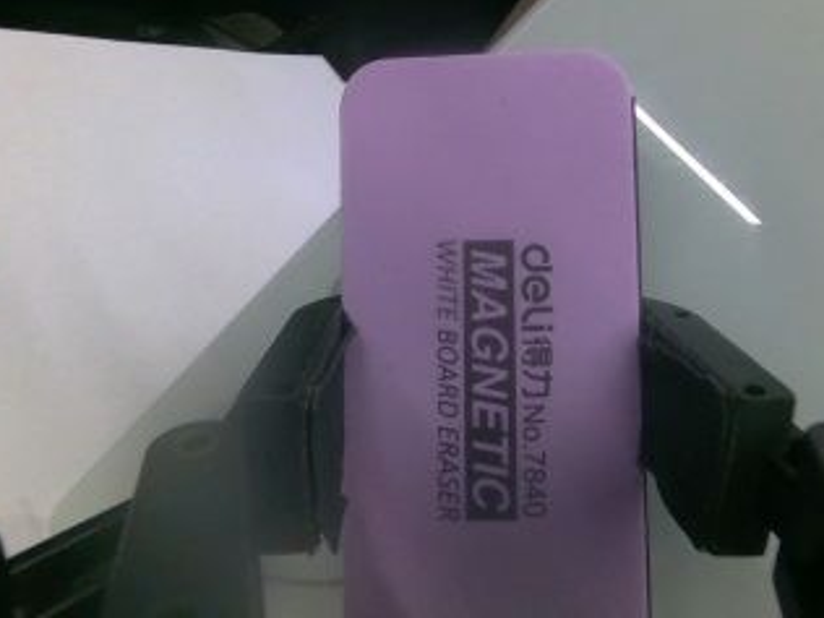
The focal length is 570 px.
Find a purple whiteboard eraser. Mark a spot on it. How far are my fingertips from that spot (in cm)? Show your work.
Where the fingertips would meet: pixel (481, 348), depth ~ 11.2 cm
Purple whiteboard eraser: pixel (494, 533), depth ~ 7.9 cm
Forward = object depth - fingertip depth = 7.9 - 11.2 = -3.3 cm
Right of the fingertips ~ -0.1 cm
Down from the fingertips ~ 2.4 cm
Straight-line distance = sqrt(forward**2 + right**2 + down**2) = sqrt((-3.3)**2 + (-0.1)**2 + 2.4**2) = 4.1 cm
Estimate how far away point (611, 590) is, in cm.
7.8
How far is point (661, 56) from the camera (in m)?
0.130
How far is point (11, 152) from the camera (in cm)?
28.3
